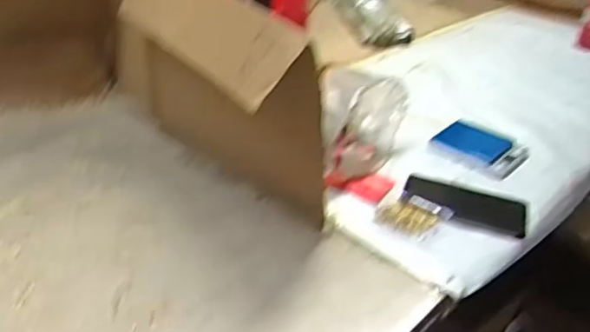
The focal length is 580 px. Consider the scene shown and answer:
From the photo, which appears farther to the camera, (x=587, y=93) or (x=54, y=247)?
(x=587, y=93)

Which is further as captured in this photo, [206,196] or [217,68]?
[206,196]

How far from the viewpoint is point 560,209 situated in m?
0.86

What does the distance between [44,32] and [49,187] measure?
12.84 inches

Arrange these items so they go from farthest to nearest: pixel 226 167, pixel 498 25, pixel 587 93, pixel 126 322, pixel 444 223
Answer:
pixel 498 25, pixel 587 93, pixel 226 167, pixel 444 223, pixel 126 322

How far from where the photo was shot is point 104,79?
1.00m

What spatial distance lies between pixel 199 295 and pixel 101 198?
8.71 inches

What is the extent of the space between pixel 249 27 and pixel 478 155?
0.46 metres

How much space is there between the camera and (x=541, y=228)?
0.81 m

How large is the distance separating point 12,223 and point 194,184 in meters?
0.23

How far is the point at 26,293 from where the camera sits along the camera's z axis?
0.61 meters

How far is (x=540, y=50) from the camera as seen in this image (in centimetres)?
141.8

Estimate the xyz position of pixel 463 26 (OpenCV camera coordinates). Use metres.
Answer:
(0.450, -0.372, 1.545)

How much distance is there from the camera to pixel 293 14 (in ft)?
3.37

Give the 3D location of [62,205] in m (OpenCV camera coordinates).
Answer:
(-0.295, 0.050, 0.734)

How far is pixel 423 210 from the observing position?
73.8cm

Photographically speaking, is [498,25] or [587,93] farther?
[498,25]

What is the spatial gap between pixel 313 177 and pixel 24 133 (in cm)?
47.3

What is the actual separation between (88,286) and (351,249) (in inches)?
11.91

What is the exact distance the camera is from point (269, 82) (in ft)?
1.87

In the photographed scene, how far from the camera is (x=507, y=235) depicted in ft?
2.49

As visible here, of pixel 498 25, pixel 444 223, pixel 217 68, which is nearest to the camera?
pixel 217 68

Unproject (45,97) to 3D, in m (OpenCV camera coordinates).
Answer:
(-0.422, -0.115, 0.980)
